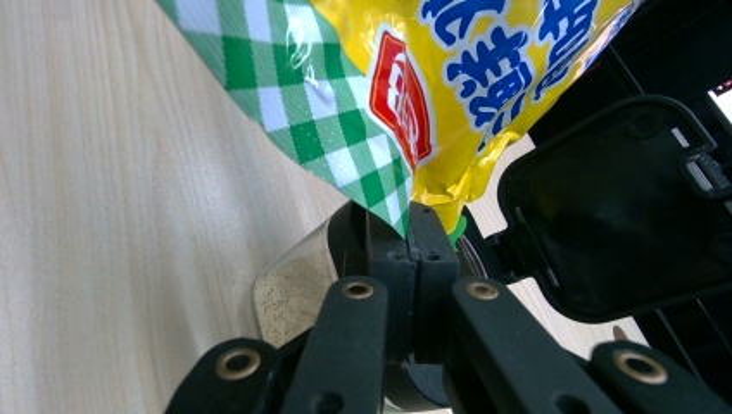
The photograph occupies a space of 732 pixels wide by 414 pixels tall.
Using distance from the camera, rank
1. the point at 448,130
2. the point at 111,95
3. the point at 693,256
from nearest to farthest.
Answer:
the point at 448,130
the point at 693,256
the point at 111,95

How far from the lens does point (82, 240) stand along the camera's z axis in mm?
141

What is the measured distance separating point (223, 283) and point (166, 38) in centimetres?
14.7

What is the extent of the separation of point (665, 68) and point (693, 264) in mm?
2051

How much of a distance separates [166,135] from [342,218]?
0.128m

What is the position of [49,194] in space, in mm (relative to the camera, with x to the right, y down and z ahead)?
(-121, -5, 142)

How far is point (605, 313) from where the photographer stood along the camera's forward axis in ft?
0.472

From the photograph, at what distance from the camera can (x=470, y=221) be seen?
166mm

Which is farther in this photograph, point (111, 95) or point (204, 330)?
point (111, 95)

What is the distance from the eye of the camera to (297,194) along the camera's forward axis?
8.65 inches

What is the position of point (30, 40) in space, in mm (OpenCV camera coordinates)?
(-148, -74, 165)

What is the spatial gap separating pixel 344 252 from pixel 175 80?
0.555ft

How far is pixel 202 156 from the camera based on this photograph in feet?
0.628

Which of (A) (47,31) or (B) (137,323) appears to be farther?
(A) (47,31)

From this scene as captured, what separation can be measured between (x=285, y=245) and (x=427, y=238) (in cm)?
12.5

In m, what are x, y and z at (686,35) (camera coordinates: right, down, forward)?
(1.415, -0.757, 1.646)

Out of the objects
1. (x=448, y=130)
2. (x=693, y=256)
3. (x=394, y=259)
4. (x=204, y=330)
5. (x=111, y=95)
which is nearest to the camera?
(x=394, y=259)

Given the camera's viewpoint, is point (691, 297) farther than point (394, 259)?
Yes

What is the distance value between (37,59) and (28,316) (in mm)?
113

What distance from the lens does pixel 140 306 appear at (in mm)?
143

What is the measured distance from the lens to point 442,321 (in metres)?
0.080

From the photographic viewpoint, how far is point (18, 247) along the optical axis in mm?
129

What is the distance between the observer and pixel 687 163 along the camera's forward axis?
0.421 ft
